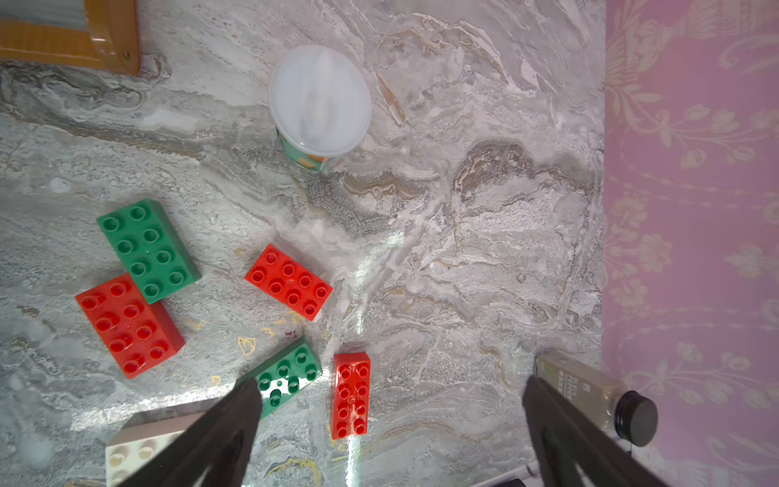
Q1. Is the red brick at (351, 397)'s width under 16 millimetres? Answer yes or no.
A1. No.

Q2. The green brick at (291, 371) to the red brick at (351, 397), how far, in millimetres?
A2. Around 59 millimetres.

